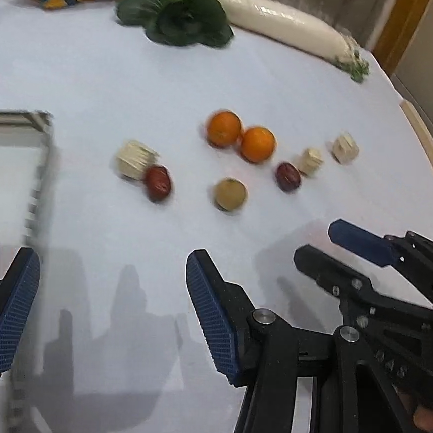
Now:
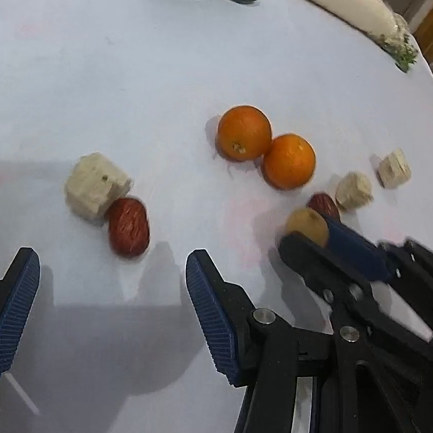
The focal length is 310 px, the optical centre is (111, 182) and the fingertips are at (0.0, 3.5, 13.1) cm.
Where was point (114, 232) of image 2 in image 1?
[150, 187]
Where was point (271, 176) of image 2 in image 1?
[246, 155]
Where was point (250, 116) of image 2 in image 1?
[227, 117]
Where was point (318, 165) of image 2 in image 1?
[277, 144]
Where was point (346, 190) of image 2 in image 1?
[304, 160]
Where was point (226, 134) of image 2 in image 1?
[212, 129]
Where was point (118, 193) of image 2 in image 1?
[152, 159]
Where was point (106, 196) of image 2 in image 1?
[145, 160]
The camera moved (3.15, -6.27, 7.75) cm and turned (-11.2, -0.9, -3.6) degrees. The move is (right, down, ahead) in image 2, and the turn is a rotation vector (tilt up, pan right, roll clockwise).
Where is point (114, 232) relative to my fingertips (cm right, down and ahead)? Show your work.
In image 1: (150, 187)
Lens distortion: small
With the camera's turn undone = (150, 187) rotated by (11.2, 0.9, 3.6) degrees = (157, 128)
Disparity in y = 128 − 232 = -104 px
Pixels from centre = 128 − 182 = -54 px
Depth = (focal length × move down − pixels from centre × move ahead) ÷ disparity = (310 × (-6.27) − (-54) × 7.75) ÷ (-104) = (-1943.7 − (-418.5)) ÷ (-104) = -1525.2 ÷ (-104) = 14.7 cm
Right of the camera = (x − centre x) × depth ÷ focal length = (114 − 111) × 14.7 ÷ 310 = 0.1 cm
Down from the camera = (y − centre y) × depth ÷ focal length = (232 − 182) × 14.7 ÷ 310 = 2.4 cm
Offset = (right, down, depth) − fingertips = (0.1, 2.4, 14.7) − (0.0, 3.5, 13.1) = (0.1, -1.1, 1.6) cm
Between the fingers? no
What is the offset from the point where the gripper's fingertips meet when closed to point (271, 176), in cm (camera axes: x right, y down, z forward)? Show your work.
In image 1: (246, 155)
Lens distortion: noticeable, but triangulation still works here
With the camera's turn undone = (246, 155) rotated by (11.2, 0.9, 3.6) degrees = (260, 101)
Disparity in y = 101 − 176 = -75 px
Pixels from centre = 101 − 182 = -81 px
Depth = (focal length × move down − pixels from centre × move ahead) ÷ disparity = (310 × (-6.27) − (-81) × 7.75) ÷ (-75) = (-1943.7 − (-627.75)) ÷ (-75) = -1315.95 ÷ (-75) = 17.5 cm
Right of the camera ≈ 10.0 cm
Down from the camera ≈ -0.4 cm
Offset = (right, down, depth) − fingertips = (10.0, -0.4, 17.5) − (0.0, 3.5, 13.1) = (10.0, -3.9, 4.4) cm
Between the fingers? no
